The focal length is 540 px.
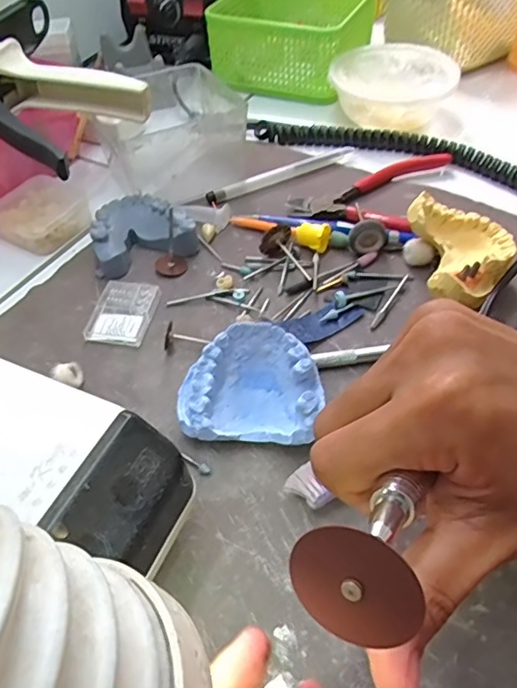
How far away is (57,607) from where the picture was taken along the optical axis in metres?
0.083

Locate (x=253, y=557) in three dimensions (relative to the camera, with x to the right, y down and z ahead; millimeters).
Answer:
(-2, 92, 234)

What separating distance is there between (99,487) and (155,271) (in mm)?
191

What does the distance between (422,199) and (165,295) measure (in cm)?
16.8

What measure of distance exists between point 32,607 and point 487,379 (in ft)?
0.422

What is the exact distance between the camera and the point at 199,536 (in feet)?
0.788

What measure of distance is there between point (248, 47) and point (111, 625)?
51.1 centimetres

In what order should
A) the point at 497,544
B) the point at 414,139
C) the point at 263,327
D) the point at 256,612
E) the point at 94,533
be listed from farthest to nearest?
1. the point at 414,139
2. the point at 263,327
3. the point at 256,612
4. the point at 94,533
5. the point at 497,544

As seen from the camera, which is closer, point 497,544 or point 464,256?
point 497,544

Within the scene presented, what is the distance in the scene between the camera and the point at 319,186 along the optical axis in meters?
0.414

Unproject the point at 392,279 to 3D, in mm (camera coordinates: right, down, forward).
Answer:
(83, -40, 339)

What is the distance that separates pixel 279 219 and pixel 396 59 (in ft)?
0.673

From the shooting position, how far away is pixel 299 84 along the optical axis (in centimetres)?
49.0

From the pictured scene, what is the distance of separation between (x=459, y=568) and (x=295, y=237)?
0.247m

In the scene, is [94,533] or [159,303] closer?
[94,533]

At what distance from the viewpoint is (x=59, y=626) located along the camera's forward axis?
0.081 meters

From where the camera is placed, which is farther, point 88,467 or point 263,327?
point 263,327

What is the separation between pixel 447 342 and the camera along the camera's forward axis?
0.539ft

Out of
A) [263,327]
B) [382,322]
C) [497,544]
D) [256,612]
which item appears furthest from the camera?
[382,322]

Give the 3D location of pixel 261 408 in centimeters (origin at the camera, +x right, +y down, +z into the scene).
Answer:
(0.1, 3.2, 27.3)

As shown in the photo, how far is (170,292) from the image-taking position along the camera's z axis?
0.344 metres

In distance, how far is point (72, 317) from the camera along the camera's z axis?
1.090 feet

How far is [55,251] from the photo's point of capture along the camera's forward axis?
1.234ft
